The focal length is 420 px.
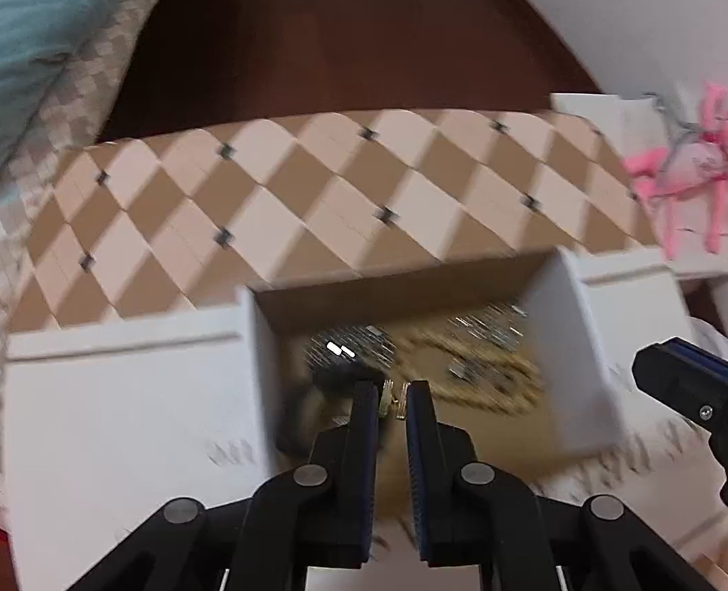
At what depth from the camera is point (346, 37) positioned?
1072 millimetres

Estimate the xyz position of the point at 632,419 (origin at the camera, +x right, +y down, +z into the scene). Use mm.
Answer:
(190, 91, 246)

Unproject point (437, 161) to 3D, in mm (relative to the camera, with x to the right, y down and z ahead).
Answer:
(58, -109, 322)

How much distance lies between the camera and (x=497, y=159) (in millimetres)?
327

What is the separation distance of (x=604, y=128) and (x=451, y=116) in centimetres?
54.2

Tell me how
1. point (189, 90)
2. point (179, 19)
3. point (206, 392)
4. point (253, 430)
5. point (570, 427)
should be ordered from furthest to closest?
point (179, 19)
point (189, 90)
point (206, 392)
point (570, 427)
point (253, 430)

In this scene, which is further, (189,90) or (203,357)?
(189,90)

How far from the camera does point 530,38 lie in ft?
3.75

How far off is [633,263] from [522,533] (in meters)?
0.32

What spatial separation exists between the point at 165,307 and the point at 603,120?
0.82 m

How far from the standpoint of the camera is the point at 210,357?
0.838 feet

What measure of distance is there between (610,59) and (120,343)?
3.961 feet

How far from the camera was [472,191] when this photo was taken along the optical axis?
0.31 meters

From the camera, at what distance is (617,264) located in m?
0.29

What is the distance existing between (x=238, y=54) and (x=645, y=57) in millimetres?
1092

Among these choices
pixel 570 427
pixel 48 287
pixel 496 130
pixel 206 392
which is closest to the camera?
pixel 570 427

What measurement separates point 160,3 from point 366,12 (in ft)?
2.67

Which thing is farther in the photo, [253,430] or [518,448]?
[518,448]

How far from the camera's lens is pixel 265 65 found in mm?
1005

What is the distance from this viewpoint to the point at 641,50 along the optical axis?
2.347ft

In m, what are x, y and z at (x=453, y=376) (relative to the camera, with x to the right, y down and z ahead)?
(0.055, 0.051, 0.253)

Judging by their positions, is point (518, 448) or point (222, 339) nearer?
point (518, 448)

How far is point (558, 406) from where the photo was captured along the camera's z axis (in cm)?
23.7
